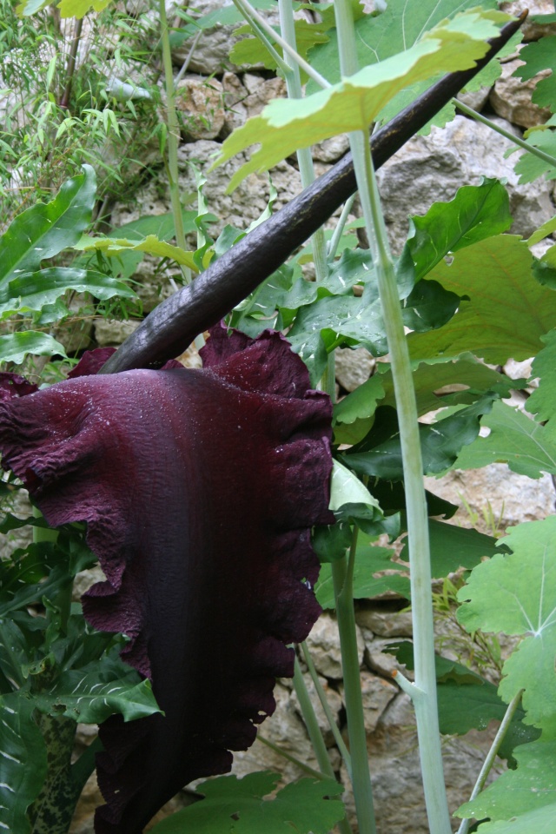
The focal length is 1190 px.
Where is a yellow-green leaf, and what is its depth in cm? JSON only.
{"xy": [356, 94], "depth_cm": 92.1}
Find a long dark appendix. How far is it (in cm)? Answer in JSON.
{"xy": [276, 237], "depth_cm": 110.4}
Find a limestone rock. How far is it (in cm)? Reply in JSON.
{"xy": [245, 191], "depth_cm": 213.8}
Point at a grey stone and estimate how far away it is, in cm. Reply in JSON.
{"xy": [329, 647], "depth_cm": 193.3}
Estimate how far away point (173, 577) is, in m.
1.079
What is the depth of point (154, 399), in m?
1.134
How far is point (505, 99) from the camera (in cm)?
235.7
